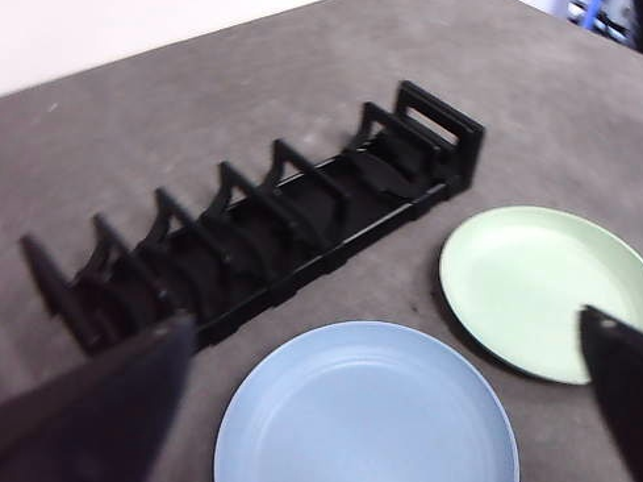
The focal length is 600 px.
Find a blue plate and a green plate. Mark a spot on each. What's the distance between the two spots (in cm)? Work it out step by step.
Blue plate: at (364, 423), depth: about 43.2 cm
Green plate: at (522, 269), depth: about 56.4 cm
Difference in the image plane: about 17.4 cm
Depth difference = 56.4 - 43.2 = 13.2 cm
Total distance = sqrt(difference in the image plane^2 + depth difference^2) = sqrt(17.4^2 + 13.2^2) = 21.8 cm
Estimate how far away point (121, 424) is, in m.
0.10
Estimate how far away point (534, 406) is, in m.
0.46
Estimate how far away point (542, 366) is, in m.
0.49
